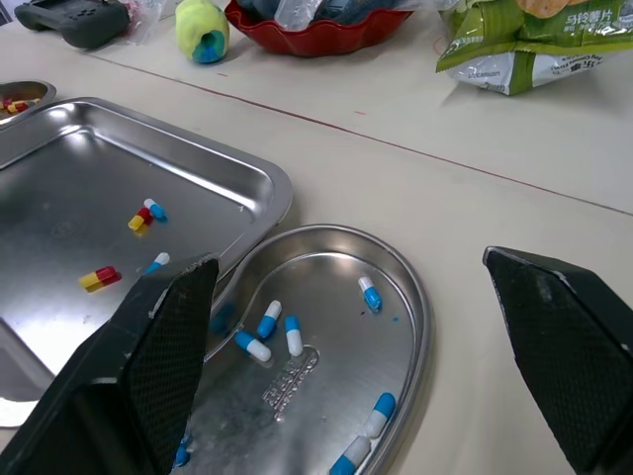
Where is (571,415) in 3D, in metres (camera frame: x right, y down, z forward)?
(0.047, 0.033, 0.070)

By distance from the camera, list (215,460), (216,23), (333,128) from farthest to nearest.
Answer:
1. (216,23)
2. (333,128)
3. (215,460)

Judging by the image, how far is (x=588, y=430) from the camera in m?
0.066

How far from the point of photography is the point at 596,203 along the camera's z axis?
24.7cm

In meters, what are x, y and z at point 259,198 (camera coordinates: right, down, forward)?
(-0.040, -0.028, 0.272)

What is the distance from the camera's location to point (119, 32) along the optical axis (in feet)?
1.766

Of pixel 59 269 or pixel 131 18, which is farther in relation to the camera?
pixel 131 18

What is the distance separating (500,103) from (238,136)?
234 mm

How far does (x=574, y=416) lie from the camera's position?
0.227 feet

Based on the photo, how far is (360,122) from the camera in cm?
34.0

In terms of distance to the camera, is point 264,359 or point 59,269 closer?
point 264,359

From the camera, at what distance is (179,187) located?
1.000 ft

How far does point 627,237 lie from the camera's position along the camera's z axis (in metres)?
0.226

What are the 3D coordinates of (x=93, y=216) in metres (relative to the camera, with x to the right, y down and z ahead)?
(-0.170, -0.017, 0.291)

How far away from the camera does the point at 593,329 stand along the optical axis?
0.063 meters

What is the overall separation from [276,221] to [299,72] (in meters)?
0.249

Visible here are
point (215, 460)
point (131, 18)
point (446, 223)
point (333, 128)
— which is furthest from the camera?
point (131, 18)

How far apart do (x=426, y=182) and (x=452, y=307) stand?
0.106 meters

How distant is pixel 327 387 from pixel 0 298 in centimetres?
21.6

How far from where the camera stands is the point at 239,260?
22.1 cm

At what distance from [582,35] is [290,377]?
31.6cm

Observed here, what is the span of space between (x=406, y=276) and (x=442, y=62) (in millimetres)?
203

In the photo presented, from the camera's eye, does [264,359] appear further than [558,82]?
No
